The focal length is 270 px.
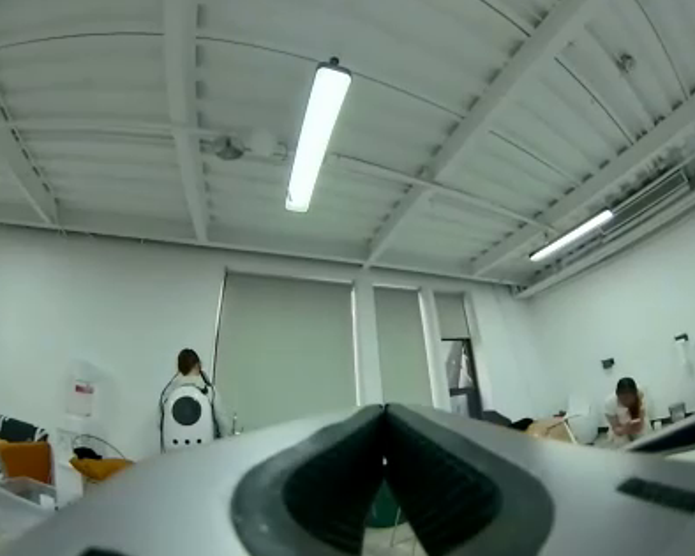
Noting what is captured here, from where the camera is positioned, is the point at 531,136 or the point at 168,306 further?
the point at 168,306

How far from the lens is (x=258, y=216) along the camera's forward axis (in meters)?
2.69

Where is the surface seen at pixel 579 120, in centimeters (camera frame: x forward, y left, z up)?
(147.6, -182.1, 128.3)

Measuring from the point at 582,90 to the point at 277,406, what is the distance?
382.9cm

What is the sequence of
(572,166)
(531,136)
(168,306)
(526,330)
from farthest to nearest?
(526,330)
(168,306)
(572,166)
(531,136)

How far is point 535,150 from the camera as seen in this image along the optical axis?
5.995 ft

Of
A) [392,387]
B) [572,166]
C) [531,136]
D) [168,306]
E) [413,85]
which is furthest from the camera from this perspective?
[392,387]

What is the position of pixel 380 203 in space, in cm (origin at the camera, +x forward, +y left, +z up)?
(254.5, -31.2, 73.1)

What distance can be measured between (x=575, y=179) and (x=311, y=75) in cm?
265.3

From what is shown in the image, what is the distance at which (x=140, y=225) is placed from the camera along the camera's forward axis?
2.55m

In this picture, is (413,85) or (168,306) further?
(168,306)

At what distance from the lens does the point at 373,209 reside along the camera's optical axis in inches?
103.22

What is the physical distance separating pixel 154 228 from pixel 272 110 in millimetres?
1940

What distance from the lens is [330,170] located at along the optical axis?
2.14 meters

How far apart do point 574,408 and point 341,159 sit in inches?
170.95

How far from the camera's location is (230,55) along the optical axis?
1249 mm

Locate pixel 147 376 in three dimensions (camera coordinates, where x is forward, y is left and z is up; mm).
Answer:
(2186, 1921, -926)

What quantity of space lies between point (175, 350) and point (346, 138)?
2.48 metres

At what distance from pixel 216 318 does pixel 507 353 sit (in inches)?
155.22

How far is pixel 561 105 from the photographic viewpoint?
4.572 feet

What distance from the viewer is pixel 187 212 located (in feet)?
8.45

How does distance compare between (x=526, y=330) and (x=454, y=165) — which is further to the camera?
(x=526, y=330)

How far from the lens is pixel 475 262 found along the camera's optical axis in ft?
11.82
